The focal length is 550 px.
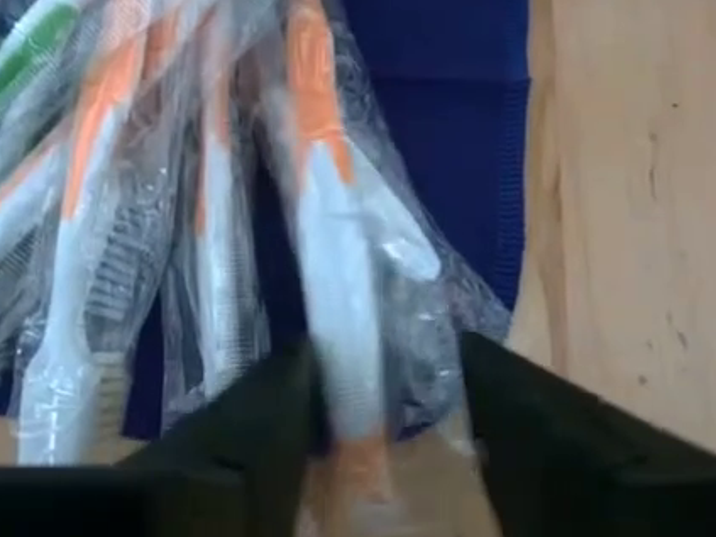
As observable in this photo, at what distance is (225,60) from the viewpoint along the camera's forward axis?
0.403 feet

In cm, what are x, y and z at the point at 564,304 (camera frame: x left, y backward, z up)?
(-4.6, -12.6, -0.8)

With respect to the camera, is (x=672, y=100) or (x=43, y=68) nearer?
(x=43, y=68)

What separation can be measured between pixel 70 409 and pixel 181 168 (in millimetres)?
54

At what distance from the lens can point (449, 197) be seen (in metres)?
0.131

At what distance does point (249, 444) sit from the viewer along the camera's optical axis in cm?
6.2

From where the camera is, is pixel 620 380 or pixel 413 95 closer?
pixel 620 380

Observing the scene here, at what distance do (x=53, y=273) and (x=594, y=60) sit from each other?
0.144 m

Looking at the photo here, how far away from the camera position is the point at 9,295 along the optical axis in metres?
0.110

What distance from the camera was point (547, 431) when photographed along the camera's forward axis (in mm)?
72

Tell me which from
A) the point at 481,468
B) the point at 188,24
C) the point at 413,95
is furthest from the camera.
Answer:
the point at 413,95

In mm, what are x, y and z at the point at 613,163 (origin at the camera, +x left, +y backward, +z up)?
(-63, -138, 26)

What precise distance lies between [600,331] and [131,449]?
104mm

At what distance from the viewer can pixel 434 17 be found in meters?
0.149

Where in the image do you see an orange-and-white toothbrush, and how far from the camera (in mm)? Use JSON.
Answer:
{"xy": [335, 258], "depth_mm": 108}

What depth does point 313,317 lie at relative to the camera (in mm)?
106

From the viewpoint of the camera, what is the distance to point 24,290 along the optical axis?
11.1cm
